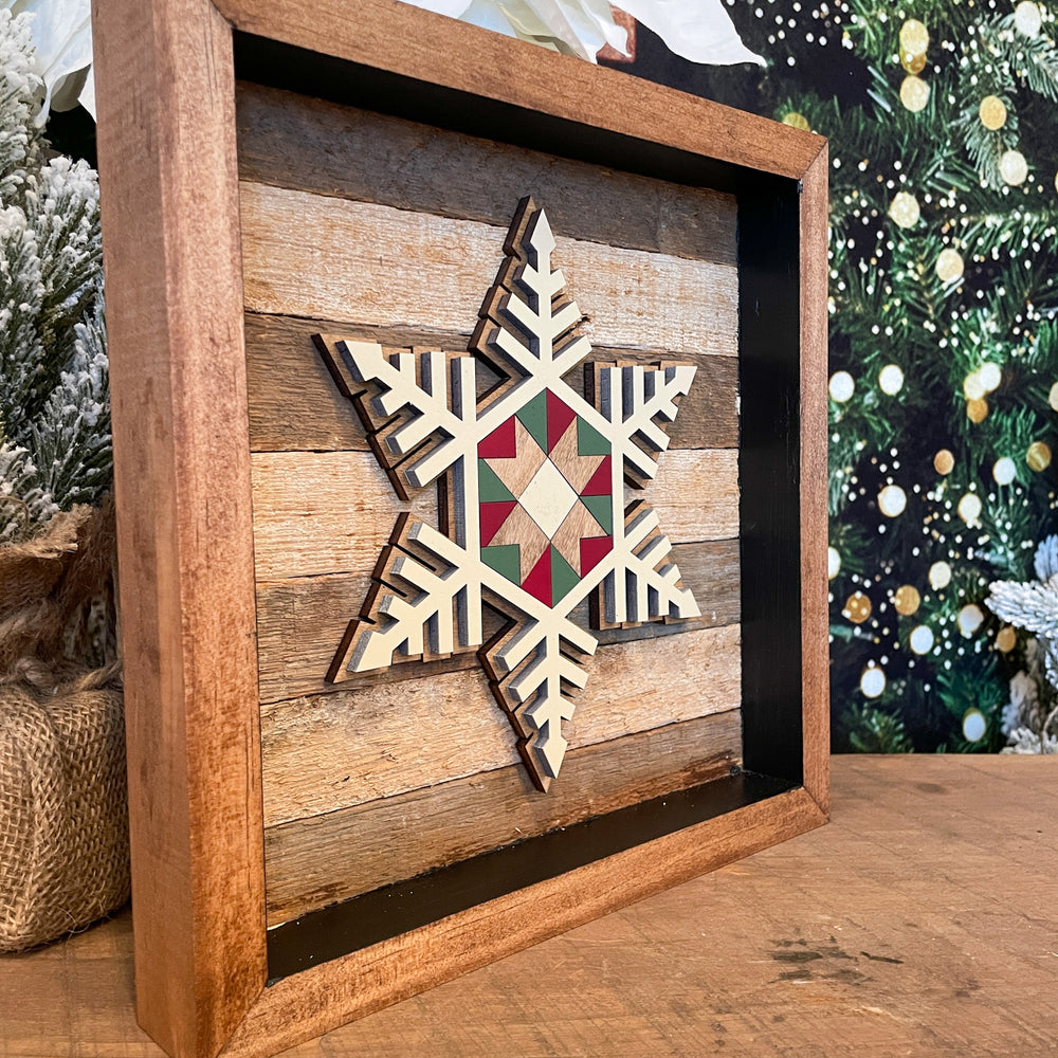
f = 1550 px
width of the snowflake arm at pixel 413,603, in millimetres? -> ~44 mm
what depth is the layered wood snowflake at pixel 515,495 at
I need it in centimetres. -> ~59.1 cm
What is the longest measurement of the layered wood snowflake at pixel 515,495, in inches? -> ~8.9 in
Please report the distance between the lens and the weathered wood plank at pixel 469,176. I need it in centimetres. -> ~58.3 cm
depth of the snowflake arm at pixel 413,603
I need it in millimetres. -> ~564 mm
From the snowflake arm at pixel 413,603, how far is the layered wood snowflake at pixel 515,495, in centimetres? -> ~6.1 cm
